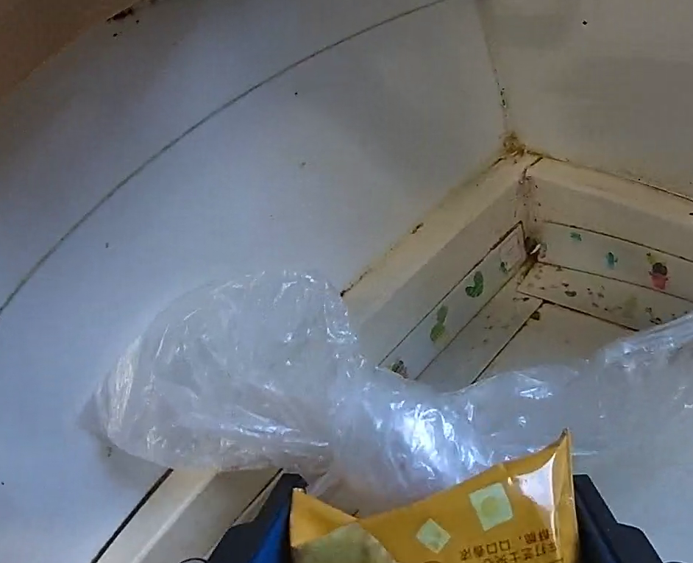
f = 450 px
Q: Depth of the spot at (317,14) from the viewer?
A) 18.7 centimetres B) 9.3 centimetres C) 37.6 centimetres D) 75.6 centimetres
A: B)
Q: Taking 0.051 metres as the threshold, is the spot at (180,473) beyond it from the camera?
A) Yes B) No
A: A)
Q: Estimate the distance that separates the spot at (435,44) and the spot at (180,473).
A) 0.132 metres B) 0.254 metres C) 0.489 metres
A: A)
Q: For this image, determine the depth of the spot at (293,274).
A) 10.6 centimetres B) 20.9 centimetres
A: A)
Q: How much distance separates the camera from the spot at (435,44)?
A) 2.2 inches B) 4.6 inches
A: B)
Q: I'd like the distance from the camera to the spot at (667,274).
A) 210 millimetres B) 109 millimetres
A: B)
